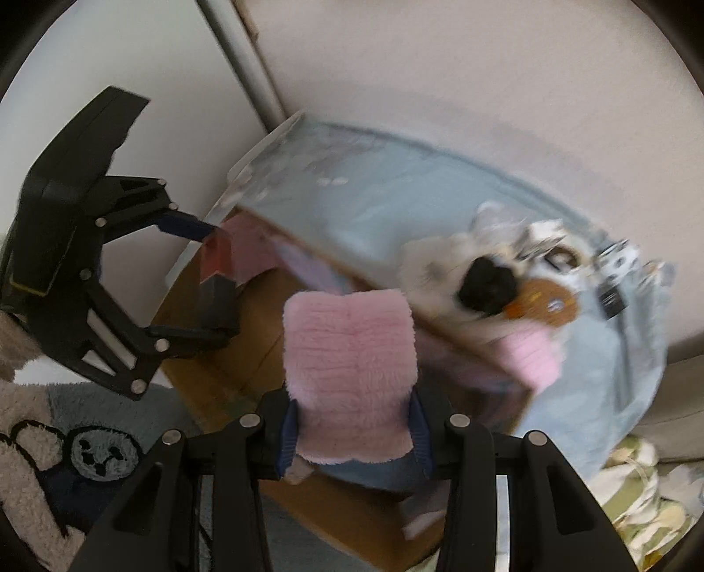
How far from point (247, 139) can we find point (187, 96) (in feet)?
0.451

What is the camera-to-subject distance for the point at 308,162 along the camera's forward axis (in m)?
0.351

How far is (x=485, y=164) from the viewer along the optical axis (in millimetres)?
287

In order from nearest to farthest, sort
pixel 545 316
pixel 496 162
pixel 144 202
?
pixel 144 202 → pixel 545 316 → pixel 496 162

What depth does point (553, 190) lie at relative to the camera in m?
0.243

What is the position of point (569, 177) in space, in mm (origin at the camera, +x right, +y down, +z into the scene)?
(252, -139, 214)

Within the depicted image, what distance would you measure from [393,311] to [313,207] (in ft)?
0.808

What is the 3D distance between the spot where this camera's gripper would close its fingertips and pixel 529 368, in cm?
18.1

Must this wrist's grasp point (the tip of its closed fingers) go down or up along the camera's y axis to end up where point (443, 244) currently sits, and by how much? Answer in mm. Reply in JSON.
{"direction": "up", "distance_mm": 92}

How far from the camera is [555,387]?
19.1cm

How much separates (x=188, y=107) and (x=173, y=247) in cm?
20.1

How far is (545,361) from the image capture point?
0.202m

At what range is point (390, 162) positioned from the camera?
32.1 centimetres

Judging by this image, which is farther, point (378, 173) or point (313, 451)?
point (378, 173)

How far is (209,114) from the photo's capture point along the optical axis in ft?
0.897

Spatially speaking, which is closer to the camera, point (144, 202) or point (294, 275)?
point (144, 202)

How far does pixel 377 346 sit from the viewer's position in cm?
9.9

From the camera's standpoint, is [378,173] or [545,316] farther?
[378,173]

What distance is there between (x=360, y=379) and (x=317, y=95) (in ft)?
1.432

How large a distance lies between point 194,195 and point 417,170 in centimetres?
31.2

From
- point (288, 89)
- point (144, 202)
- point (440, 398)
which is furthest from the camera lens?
point (288, 89)

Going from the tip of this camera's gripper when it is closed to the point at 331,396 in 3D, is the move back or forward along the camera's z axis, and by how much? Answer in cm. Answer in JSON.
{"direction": "back", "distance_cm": 3.9}

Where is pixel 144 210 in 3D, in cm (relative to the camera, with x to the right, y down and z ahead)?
(-15.2, -6.3, 14.7)

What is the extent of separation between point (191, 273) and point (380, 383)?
0.748 feet

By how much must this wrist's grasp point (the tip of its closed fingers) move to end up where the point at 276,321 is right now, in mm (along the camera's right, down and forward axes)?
(-82, -10, 154)

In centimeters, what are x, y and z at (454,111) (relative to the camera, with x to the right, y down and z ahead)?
(12.3, -22.4, 25.4)

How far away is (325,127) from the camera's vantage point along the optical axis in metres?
0.376
